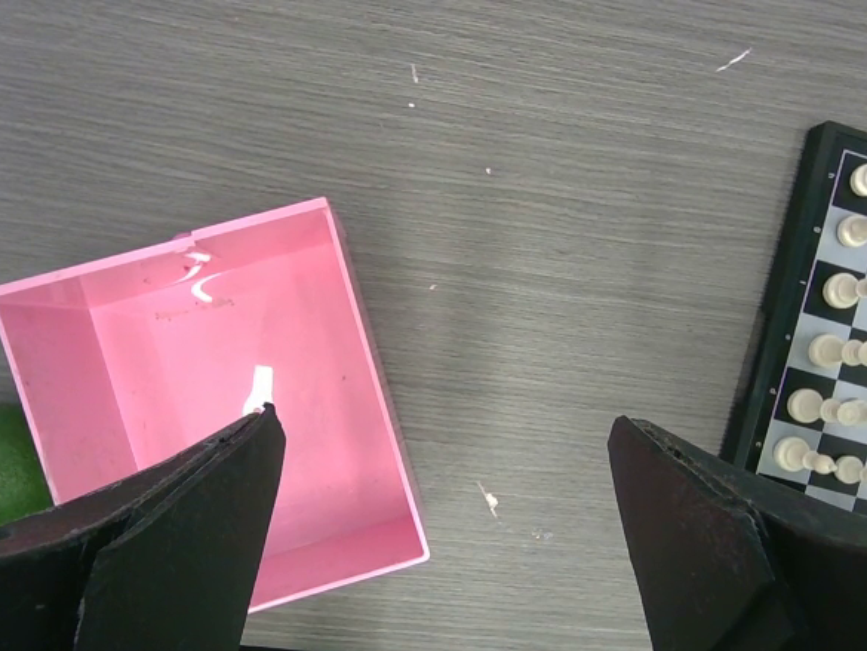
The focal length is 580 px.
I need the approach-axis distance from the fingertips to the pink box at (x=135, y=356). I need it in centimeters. 12.3 cm ahead.
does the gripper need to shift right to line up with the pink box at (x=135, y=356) no
